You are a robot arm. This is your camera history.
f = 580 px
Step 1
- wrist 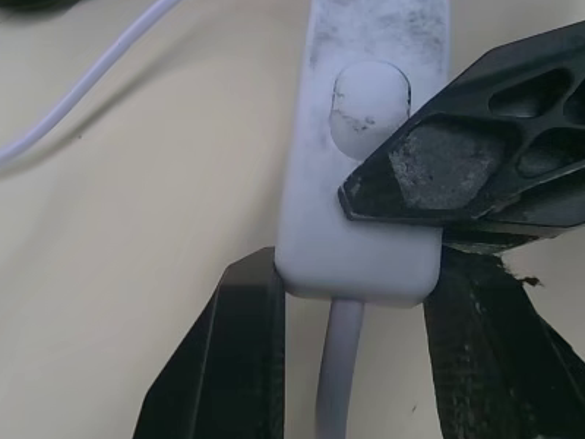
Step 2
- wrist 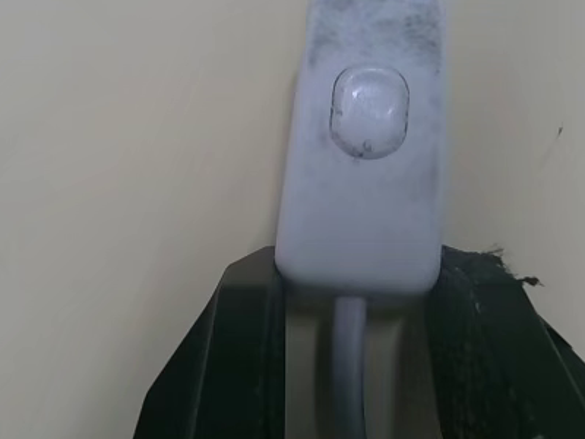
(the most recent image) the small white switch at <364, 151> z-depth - 0.08 metres
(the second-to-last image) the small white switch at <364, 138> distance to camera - 0.09 metres
